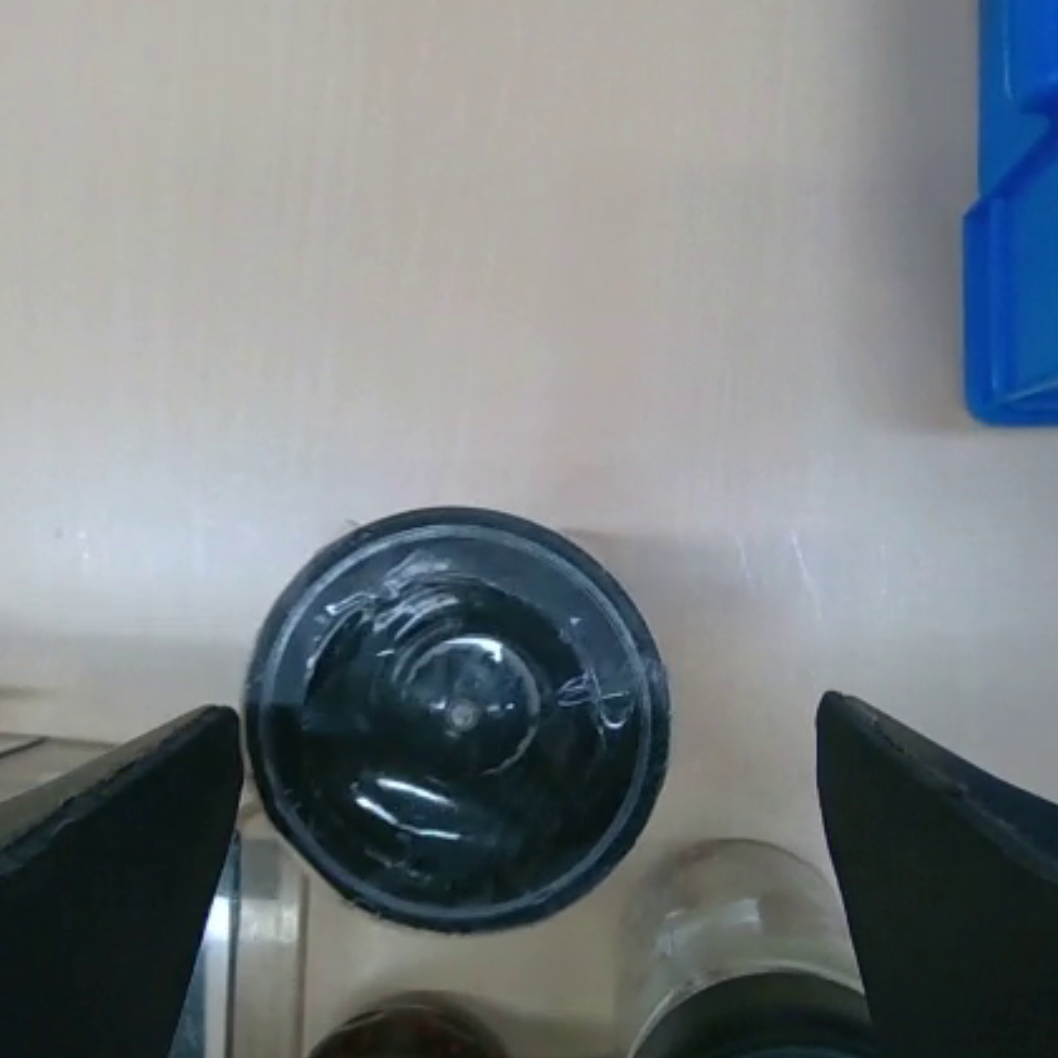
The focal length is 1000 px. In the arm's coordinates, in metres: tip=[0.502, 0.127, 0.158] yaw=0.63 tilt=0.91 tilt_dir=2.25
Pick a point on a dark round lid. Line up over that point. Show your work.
Dark round lid: pixel (458, 687)
Where the gripper would land: (525, 723)
Gap right in the image ≈ -0.008 m
Gap up in the image ≈ 0.006 m
Image right, in the arm's axes = (cos(yaw), sin(yaw)) = (cos(0.63), sin(0.63)) = (0.808, 0.589)
Image up, in the arm's axes = (-sin(yaw), cos(yaw)) = (-0.589, 0.808)
Move = gap right * image right + gap up * image up = -0.008 * (0.808, 0.589) + 0.006 * (-0.589, 0.808) = (-0.010, 0.000) m
Goal = tip + move = (0.502, 0.127) + (-0.010, 0.000) = (0.492, 0.127) m
Distance to move = sqrt((-0.010)^2 + 0.000^2) = 0.010 m
Lined up to begin with (within 0.02 m)? 0.010 < 0.02, so yes
